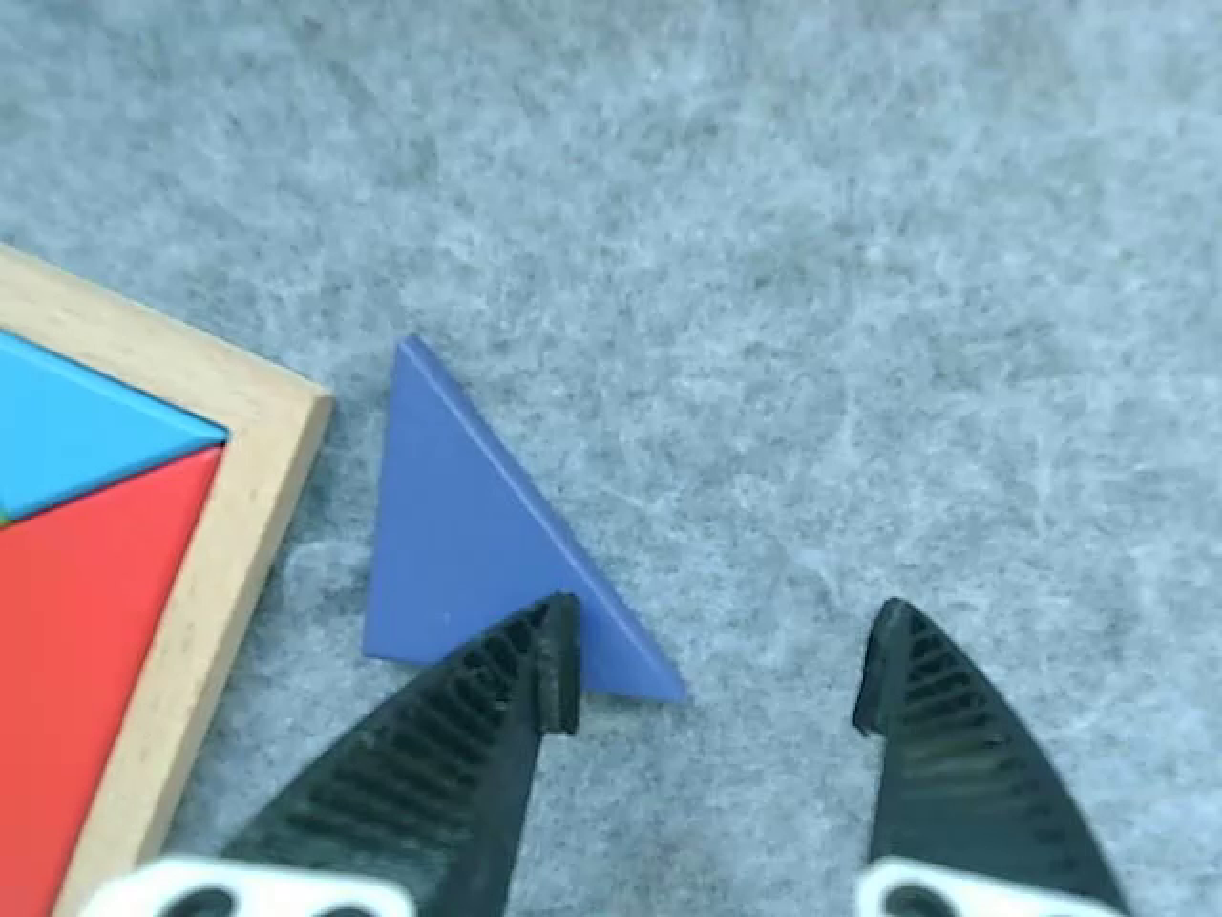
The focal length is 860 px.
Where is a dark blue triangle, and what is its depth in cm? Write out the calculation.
Pixel: (461, 526)
Opposite edges: (369, 656), (555, 512)
Size in pixels = sqrt((555 - 369)^2 + (656 - 512)^2) = 235 px
True size ≈ 3.6 cm
Depth = focal length * true size / size in pixels = 860 * 3.6 / 235 = 13.2 cm
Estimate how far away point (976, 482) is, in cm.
12.8
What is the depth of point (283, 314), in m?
0.128
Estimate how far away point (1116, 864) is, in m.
0.135
